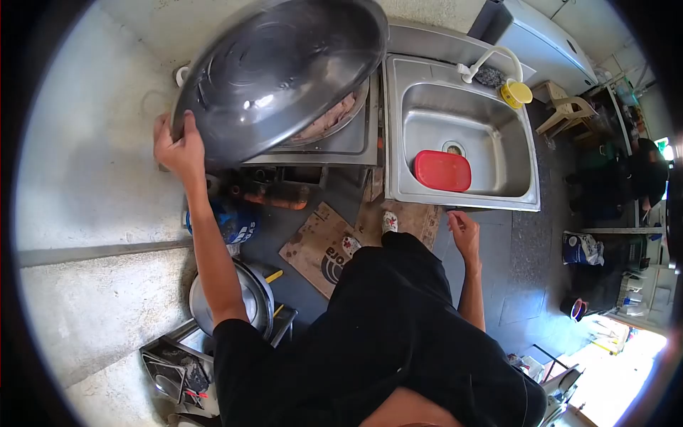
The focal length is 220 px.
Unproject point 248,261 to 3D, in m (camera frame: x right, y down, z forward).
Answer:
(-0.757, 0.318, 1.466)

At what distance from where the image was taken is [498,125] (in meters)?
0.734

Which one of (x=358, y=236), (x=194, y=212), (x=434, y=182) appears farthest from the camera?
(x=358, y=236)

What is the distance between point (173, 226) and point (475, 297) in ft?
4.584

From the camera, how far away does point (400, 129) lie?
2.037ft

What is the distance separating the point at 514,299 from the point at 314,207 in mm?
1869

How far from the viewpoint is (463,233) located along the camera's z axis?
0.480m

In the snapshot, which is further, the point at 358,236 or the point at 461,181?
the point at 358,236

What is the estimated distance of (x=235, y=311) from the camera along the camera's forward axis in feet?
1.001

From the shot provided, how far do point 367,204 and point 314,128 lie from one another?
0.836 m

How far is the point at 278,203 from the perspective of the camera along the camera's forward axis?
1367 mm

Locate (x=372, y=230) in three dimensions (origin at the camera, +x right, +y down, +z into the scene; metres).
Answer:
(0.139, 0.082, 1.402)

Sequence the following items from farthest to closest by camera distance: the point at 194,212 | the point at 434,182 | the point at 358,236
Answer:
1. the point at 358,236
2. the point at 434,182
3. the point at 194,212

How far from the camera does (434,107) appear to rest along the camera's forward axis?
0.762 meters

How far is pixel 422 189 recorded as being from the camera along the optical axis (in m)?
0.614

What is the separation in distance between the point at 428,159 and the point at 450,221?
0.340 meters

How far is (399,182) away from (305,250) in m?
1.040

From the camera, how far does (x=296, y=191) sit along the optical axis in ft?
4.356

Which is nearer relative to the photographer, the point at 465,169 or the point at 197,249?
the point at 197,249

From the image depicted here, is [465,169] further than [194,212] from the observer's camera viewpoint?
Yes

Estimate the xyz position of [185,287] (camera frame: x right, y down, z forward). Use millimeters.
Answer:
(-847, 357, 838)

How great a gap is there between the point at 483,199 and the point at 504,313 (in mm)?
1479

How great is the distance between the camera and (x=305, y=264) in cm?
148.9
